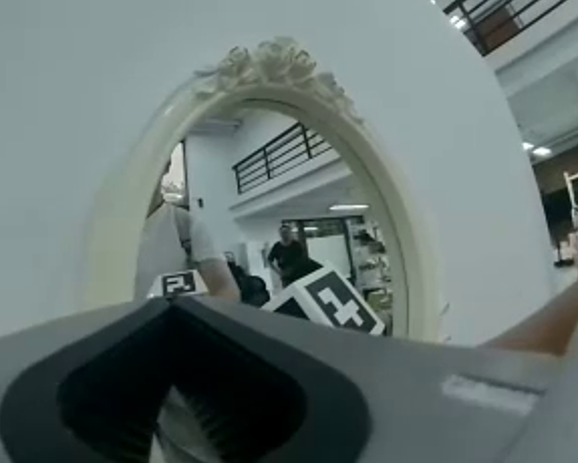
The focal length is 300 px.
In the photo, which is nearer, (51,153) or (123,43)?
(51,153)

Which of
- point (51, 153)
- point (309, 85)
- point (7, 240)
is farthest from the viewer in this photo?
point (309, 85)

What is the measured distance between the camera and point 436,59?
3.014 ft

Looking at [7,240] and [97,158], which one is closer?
[7,240]

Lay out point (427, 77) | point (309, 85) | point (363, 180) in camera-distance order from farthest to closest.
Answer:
point (427, 77) → point (363, 180) → point (309, 85)

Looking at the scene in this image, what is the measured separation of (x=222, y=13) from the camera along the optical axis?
1.275 ft

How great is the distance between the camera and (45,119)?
0.219 m

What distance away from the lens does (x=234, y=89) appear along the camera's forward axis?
0.368 meters

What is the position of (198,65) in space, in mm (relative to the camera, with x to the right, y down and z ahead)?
(-105, -214, 343)

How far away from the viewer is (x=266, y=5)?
457mm

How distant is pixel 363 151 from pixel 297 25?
256 millimetres

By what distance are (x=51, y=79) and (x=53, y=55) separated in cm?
3.5

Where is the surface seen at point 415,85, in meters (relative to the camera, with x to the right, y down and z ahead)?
(0.334, -0.334, 0.732)

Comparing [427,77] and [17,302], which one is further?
[427,77]

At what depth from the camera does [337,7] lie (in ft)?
2.001

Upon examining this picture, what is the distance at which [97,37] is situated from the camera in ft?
0.854

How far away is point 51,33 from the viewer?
0.731 ft

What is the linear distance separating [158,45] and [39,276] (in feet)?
1.024

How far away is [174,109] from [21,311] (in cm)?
26.6

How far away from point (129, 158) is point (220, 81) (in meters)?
0.162

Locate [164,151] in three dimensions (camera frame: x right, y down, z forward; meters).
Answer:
(-0.128, -0.082, 0.295)

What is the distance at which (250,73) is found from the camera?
37.9cm

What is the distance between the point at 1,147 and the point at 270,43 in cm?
38.5
